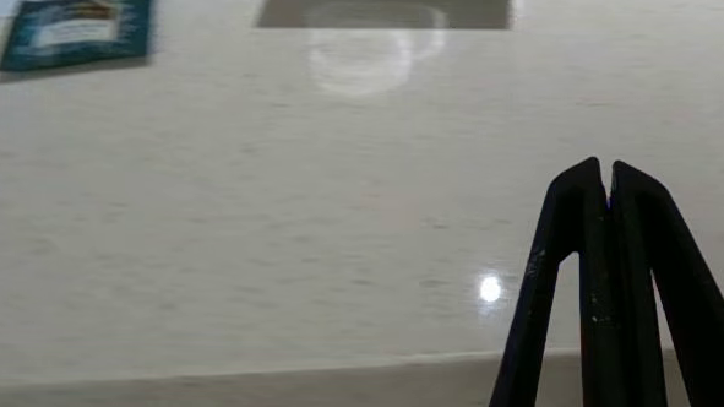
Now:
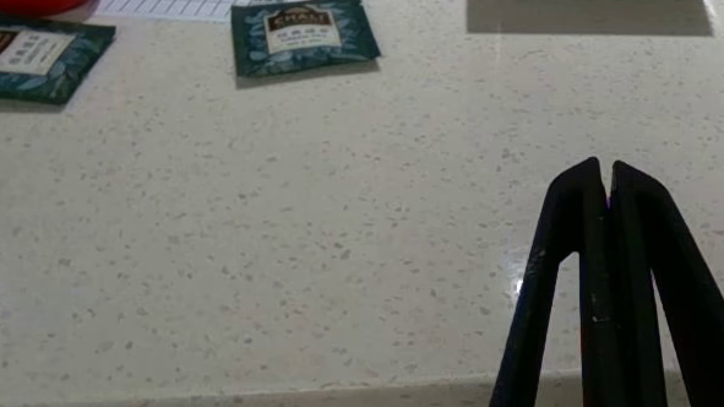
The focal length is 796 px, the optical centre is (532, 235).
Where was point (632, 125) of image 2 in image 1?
[392, 119]
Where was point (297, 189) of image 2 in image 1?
[19, 185]
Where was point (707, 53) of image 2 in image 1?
[497, 46]
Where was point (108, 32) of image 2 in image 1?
out of view
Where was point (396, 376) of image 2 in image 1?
[50, 374]
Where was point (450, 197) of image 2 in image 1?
[174, 193]
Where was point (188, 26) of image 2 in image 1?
out of view
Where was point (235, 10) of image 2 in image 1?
[24, 5]
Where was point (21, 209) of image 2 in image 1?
out of view
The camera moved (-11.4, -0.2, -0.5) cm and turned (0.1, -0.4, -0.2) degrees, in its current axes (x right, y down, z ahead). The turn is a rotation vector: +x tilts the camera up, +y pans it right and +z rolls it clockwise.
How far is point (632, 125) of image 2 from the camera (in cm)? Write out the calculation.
Match in image 1: (392, 119)
Lens distortion: small
Without the rotation = (392, 119) rotated by (-0.1, 0.4, 0.2) degrees = (398, 120)
Parallax in x = 398 - 632 = -234 px
Pixels from centre = 398 - 532 = -134 px
Depth = (focal length · move right - pixels from centre · move ahead) / parallax = (796 · (-11.4) - (-134) · (-0.5)) / (-234) = (-9074.4 - 67) / (-234) = -9141.4 / (-234) = 39.1 cm
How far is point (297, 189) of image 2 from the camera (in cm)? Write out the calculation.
Match in image 1: (19, 185)
Lens distortion: small
Without the rotation = (19, 185) rotated by (-0.1, 0.4, 0.2) degrees = (27, 185)
Parallax in x = 27 - 297 = -270 px
Pixels from centre = 27 - 532 = -505 px
Depth = (focal length · move right - pixels from centre · move ahead) / parallax = (796 · (-11.4) - (-505) · (-0.5)) / (-270) = (-9074.4 - 252.5) / (-270) = -9326.9 / (-270) = 34.5 cm
